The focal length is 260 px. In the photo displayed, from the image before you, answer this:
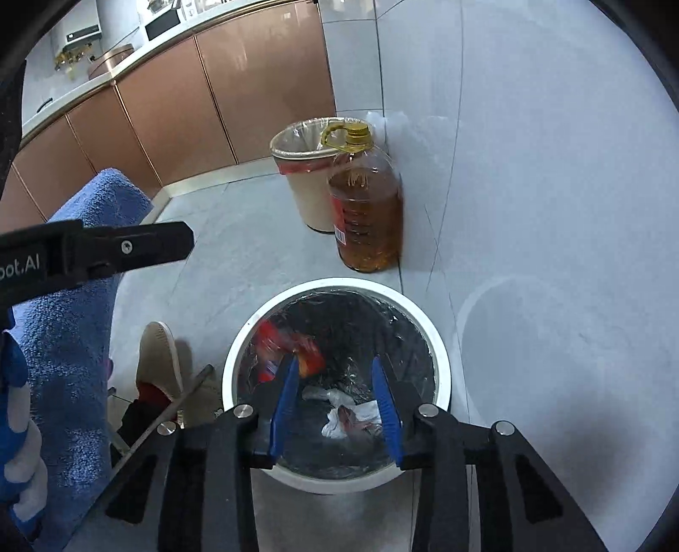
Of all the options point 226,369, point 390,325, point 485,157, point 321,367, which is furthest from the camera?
point 321,367

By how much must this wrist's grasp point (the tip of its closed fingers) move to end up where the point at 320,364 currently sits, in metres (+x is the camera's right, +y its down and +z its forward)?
(-0.025, 0.076, 0.285)

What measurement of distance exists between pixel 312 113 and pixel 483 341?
38.07 inches

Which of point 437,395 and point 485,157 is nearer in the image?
point 485,157

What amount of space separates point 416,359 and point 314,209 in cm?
51.6

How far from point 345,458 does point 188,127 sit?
3.963ft

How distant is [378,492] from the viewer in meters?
0.385

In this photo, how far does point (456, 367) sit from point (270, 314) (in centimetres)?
22.4

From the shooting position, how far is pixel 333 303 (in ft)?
1.135

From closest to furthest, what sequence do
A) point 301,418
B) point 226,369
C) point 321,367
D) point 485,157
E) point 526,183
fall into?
point 526,183 < point 485,157 < point 226,369 < point 301,418 < point 321,367

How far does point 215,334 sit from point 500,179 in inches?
26.24

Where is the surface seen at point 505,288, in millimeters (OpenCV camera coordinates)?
(107, -4, 140)

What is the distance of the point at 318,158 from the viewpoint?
520 mm

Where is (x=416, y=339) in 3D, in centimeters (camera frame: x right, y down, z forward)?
(9.6, 5.2, 29.6)

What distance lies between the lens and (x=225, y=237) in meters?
0.831

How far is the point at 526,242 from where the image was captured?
10.9 centimetres

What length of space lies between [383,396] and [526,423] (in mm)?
97

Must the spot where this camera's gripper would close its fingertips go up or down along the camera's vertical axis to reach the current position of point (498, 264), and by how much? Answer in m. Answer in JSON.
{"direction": "up", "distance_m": 0.057}

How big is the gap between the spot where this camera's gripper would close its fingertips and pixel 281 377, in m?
0.040

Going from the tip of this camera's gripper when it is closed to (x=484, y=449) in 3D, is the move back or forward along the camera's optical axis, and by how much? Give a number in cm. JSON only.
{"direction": "back", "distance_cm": 6.9}

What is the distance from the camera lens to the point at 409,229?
0.490 m

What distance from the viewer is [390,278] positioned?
0.653m

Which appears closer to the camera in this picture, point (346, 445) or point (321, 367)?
point (346, 445)

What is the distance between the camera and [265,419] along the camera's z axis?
0.073m

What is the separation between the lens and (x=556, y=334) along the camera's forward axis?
88 mm

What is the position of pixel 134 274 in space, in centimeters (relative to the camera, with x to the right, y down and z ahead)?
(-80.2, -8.3, 81.4)

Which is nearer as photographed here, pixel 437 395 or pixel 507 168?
pixel 507 168
